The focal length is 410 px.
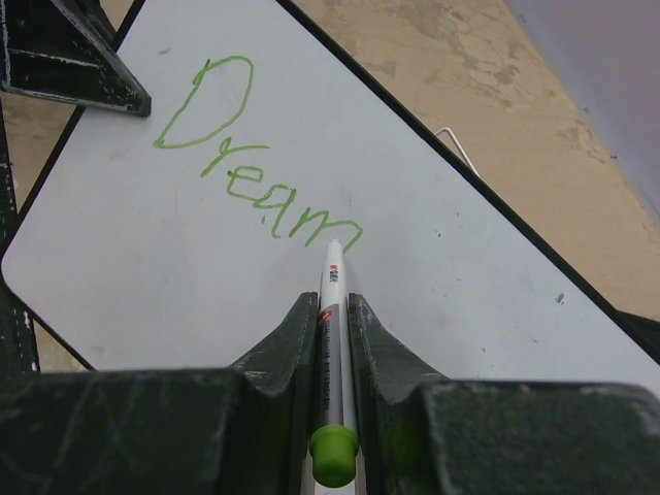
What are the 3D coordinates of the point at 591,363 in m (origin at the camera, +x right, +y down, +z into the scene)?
(0.145, 0.063, 0.230)

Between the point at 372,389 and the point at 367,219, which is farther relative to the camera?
the point at 367,219

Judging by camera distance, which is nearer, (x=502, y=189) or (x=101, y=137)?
(x=101, y=137)

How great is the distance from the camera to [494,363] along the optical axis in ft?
0.786

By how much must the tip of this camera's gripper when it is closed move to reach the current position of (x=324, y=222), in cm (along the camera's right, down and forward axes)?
(-0.7, -3.7, 9.2)

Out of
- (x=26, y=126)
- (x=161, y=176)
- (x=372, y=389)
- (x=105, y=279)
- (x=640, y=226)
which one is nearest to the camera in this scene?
(x=372, y=389)

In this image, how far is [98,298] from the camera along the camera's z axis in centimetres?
28.4

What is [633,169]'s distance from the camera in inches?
20.98

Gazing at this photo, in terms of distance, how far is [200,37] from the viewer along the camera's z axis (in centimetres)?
23.4

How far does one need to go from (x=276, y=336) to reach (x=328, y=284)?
0.048 meters

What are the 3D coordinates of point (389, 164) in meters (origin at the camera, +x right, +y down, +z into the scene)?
(0.029, -0.050, 0.228)

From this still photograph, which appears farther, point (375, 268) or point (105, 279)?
point (105, 279)

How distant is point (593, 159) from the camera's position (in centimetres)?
53.3

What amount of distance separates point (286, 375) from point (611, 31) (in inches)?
25.53

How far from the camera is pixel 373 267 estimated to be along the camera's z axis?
0.241 m

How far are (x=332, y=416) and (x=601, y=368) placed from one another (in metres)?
0.210

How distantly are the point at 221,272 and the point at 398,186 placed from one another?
12.5 cm

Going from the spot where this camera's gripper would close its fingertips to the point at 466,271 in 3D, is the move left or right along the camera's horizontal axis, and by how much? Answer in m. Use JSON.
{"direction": "right", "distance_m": 0.075}

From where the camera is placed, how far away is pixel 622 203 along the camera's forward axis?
0.511 m

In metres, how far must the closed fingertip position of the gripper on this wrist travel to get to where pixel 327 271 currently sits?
0.014

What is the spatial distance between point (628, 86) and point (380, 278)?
0.501m

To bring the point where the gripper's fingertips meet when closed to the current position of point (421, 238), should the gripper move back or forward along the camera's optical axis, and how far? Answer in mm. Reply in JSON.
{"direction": "forward", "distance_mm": 84}

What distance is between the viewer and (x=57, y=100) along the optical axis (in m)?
0.241

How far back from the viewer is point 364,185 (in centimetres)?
23.3

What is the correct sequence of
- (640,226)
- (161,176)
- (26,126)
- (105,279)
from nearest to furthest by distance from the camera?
1. (161,176)
2. (105,279)
3. (26,126)
4. (640,226)

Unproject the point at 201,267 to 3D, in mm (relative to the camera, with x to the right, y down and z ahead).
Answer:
(-89, 9, 263)

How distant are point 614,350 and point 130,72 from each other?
1.076 ft
